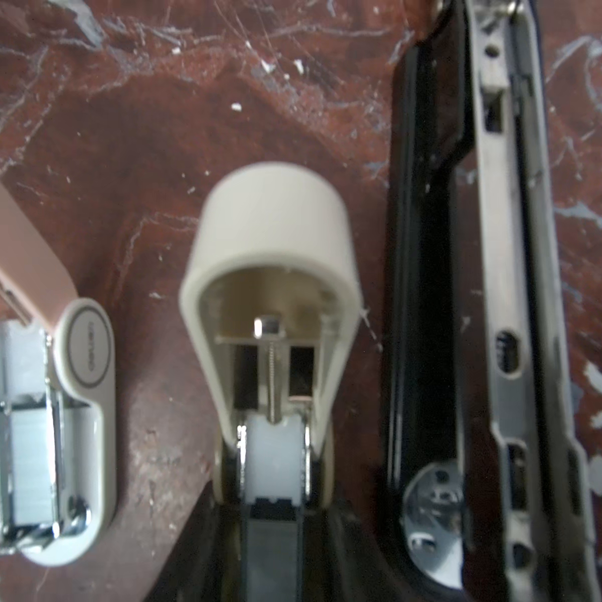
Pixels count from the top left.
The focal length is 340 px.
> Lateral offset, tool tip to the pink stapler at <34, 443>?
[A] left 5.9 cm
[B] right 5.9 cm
A
